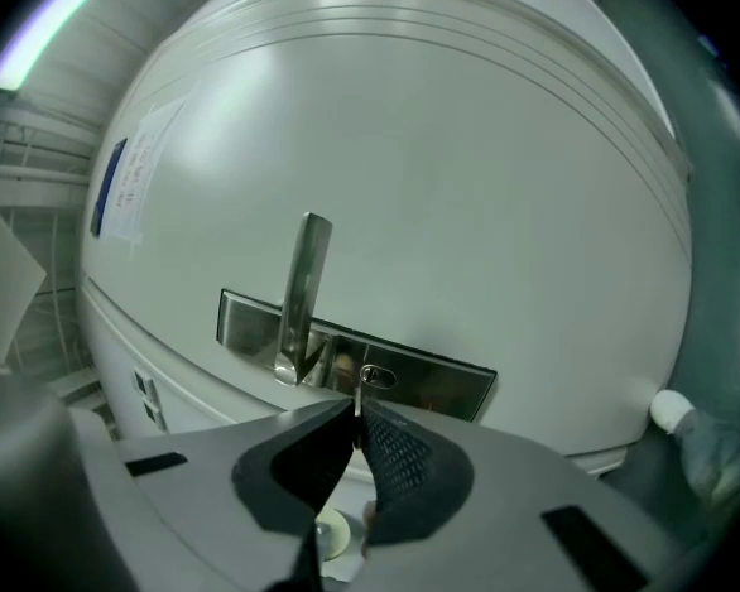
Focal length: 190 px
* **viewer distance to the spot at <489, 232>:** 6.8 in
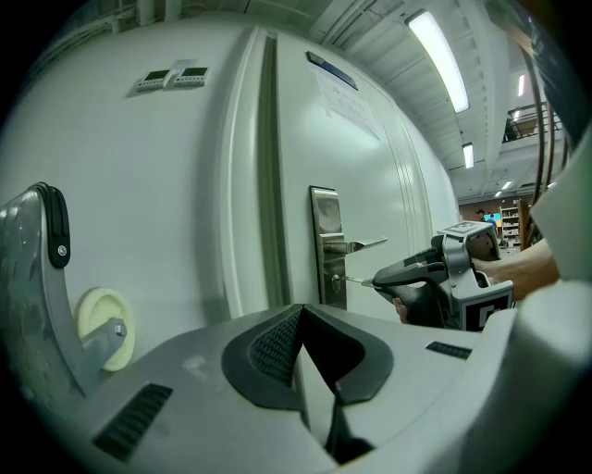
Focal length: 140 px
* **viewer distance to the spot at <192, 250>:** 7.6 in
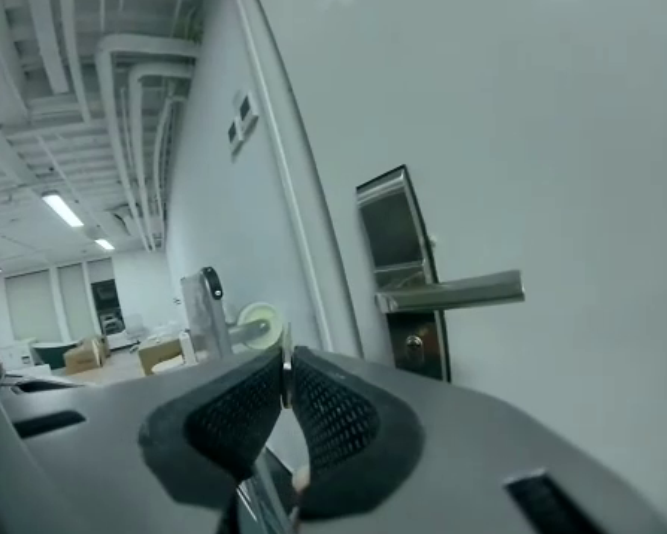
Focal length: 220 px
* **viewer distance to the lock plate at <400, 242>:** 9.7 in
